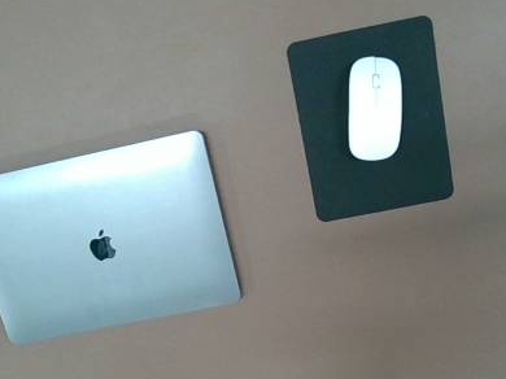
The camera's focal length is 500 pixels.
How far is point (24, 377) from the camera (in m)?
0.653
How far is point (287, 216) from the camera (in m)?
0.605
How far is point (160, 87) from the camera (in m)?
0.576
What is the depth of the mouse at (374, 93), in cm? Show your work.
Real span: about 11.3 cm
Edge pixels: (374, 56), (374, 160)
Span in pixels = 160 - 56 = 104 px
Depth = focal length * real span / span in pixels = 500 * 11.3 / 104 = 54.3 cm
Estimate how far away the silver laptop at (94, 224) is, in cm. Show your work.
Real span: about 20.9 cm
Edge pixels: (80, 157), (117, 323)
Span in pixels = sqrt((117 - 80)^2 + (323 - 157)^2) = 170 px
Depth = focal length * real span / span in pixels = 500 * 20.9 / 170 = 61.5 cm
